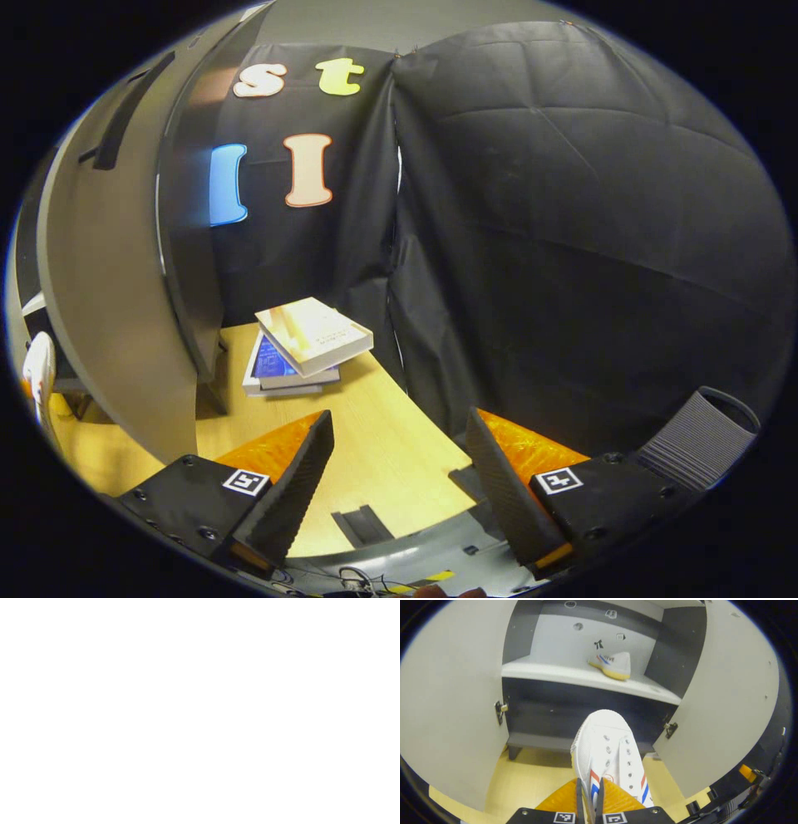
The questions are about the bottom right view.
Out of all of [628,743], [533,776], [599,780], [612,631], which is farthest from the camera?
[612,631]

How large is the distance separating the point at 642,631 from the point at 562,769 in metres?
0.558

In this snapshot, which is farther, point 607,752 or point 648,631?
point 648,631

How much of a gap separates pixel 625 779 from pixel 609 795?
0.149ft

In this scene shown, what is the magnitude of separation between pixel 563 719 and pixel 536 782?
7.55 inches

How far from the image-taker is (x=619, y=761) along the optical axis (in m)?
0.147

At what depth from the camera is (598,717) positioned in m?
0.184

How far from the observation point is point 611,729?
177mm

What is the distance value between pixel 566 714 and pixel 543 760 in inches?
6.26

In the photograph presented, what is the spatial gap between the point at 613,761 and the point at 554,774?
0.732 ft

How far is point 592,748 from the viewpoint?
0.151m

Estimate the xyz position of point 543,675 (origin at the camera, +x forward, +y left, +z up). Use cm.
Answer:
(22.5, 10.3, 7.8)

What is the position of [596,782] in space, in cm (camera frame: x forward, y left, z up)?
(12.0, 0.1, -8.2)

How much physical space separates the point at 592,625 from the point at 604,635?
55 millimetres

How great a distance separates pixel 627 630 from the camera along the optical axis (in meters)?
0.370

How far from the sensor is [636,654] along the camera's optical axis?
427 millimetres

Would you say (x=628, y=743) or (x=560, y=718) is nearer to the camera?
(x=628, y=743)

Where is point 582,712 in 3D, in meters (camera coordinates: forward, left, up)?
(0.357, 0.045, -0.001)

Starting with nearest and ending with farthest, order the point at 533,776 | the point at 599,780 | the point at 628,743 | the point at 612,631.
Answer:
the point at 599,780
the point at 628,743
the point at 533,776
the point at 612,631

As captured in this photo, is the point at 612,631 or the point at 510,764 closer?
the point at 510,764

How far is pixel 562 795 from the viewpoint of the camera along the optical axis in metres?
0.087

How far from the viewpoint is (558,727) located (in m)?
0.287

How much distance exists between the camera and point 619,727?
184 mm
